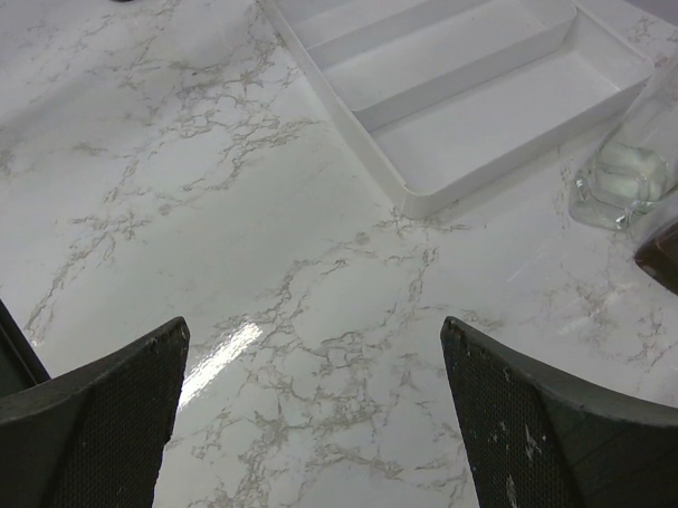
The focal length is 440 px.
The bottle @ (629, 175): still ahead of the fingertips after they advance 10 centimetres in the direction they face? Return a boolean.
True
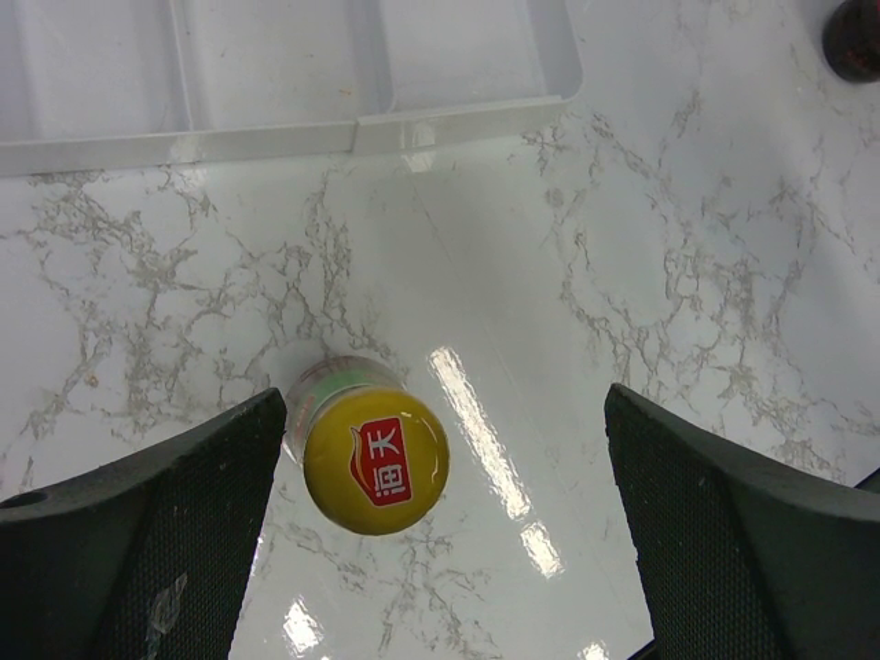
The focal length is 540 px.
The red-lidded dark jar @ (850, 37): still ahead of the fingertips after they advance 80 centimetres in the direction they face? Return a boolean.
False
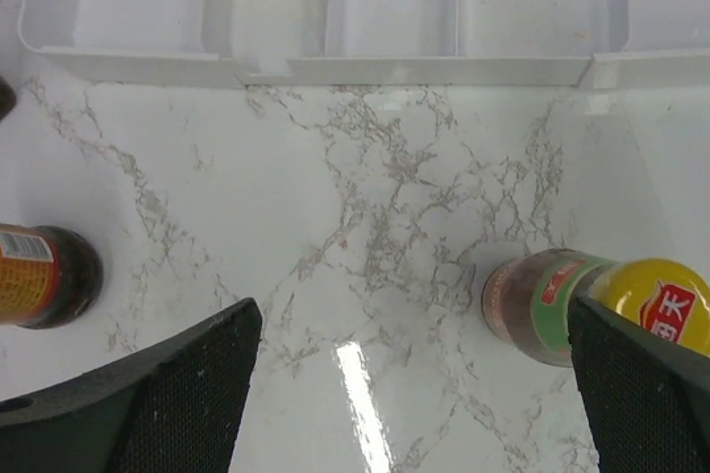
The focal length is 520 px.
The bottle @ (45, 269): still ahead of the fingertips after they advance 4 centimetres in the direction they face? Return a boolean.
True
